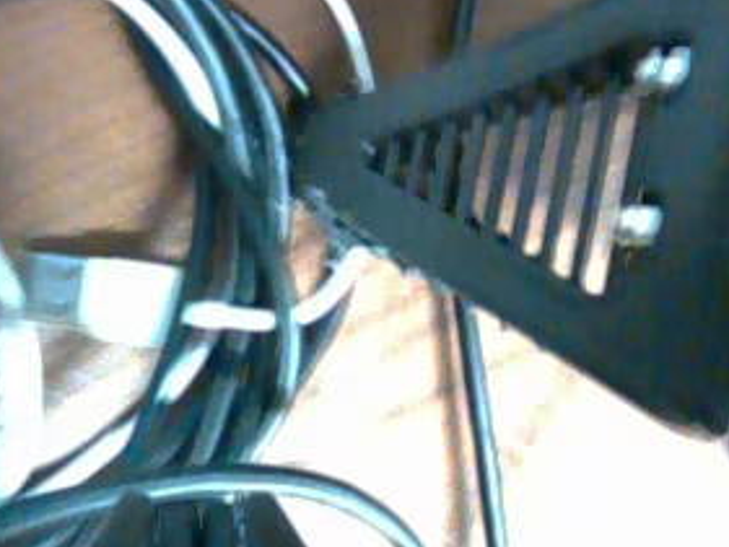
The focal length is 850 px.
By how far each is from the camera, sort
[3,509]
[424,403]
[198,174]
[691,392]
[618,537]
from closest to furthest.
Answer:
[691,392] < [3,509] < [198,174] < [424,403] < [618,537]

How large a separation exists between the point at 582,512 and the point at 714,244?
0.123m

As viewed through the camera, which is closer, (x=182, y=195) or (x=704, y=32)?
(x=704, y=32)

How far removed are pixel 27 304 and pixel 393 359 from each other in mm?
77

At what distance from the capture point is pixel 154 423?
14.4cm

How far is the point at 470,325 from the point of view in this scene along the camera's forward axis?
18.4 centimetres

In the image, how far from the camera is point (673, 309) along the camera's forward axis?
0.102 meters

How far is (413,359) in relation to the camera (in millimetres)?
181

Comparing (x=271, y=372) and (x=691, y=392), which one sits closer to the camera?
(x=691, y=392)

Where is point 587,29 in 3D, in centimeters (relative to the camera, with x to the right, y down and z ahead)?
(2.9, -3.2, 11.8)

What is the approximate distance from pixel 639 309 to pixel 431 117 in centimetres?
4.5

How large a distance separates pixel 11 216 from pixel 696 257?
0.098m

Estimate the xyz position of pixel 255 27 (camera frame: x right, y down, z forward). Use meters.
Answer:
(-0.020, -0.044, 0.149)

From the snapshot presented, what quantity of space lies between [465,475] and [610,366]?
0.090m

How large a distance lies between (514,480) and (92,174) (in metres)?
0.116

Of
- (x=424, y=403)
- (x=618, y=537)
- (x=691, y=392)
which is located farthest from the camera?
(x=618, y=537)

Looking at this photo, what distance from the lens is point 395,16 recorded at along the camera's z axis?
17.4 cm

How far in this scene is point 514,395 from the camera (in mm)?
195

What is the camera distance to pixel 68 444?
0.136 metres

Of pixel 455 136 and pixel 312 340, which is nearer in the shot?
pixel 455 136

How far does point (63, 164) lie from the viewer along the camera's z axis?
0.136 metres

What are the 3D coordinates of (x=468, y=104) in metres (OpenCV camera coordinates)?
(0.015, -0.025, 0.129)

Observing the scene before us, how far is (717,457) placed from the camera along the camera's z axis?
232mm
